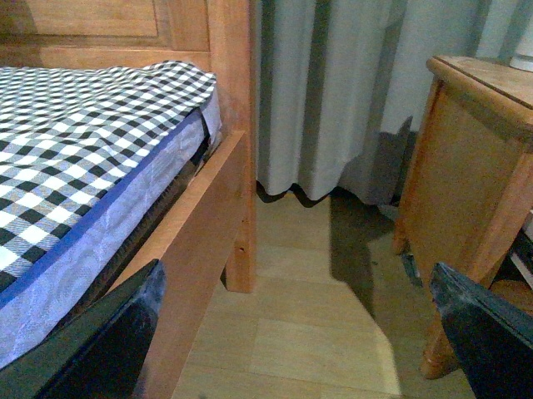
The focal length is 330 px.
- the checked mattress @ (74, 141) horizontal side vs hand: left
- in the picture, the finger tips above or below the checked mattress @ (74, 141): below
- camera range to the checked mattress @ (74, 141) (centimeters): 25.4
